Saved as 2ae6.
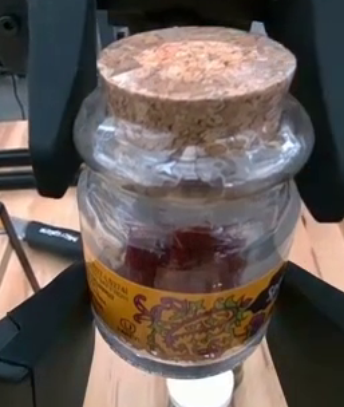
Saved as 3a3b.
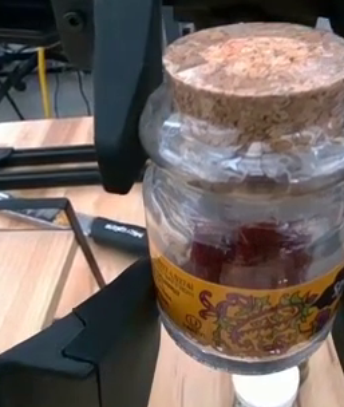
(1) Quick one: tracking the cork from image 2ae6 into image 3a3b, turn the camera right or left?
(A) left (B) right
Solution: B
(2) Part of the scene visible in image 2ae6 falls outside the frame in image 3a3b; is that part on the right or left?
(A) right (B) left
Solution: A
